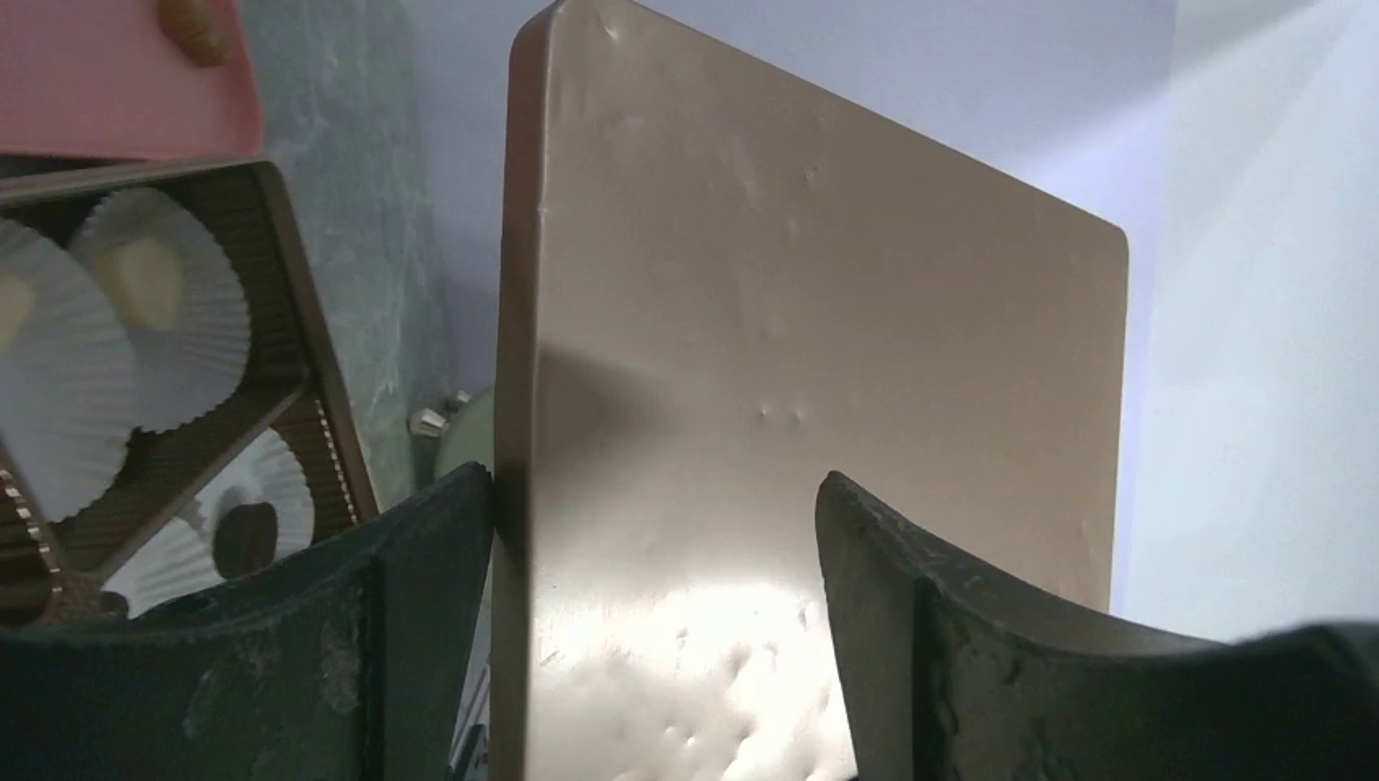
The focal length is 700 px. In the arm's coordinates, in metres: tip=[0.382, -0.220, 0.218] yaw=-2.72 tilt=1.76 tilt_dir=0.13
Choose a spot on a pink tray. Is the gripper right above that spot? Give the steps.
Pink tray: pixel (108, 96)
Going straight down, the gripper lands at: (641, 480)
Error right in the image ≈ -0.207 m
Error up in the image ≈ 0.061 m
Image right, in the arm's axes = (cos(yaw), sin(yaw)) = (cos(-2.72), sin(-2.72)) = (-0.912, -0.409)
Image up, in the arm's axes = (-sin(yaw), cos(yaw)) = (0.409, -0.912)
Move = error right × image right + error up × image up = -0.207 × (-0.912, -0.409) + 0.061 × (0.409, -0.912) = (0.214, 0.029) m
Target = tip + move = (0.382, -0.220) + (0.214, 0.029) = (0.596, -0.191) m
Distance to move = √(0.214² + 0.029²) = 0.216 m
Lined up (within 0.02 m)? 0.216 ≥ 0.02, so no
